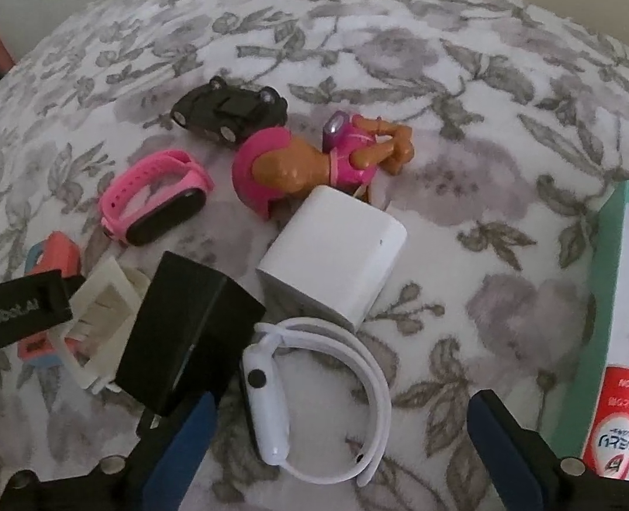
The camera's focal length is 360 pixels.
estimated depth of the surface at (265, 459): 9.6 cm
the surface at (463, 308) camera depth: 13.7 cm
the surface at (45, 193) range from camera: 21.5 cm
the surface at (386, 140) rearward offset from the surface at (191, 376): 4.4 cm
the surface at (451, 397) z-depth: 12.2 cm
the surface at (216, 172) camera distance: 18.8 cm
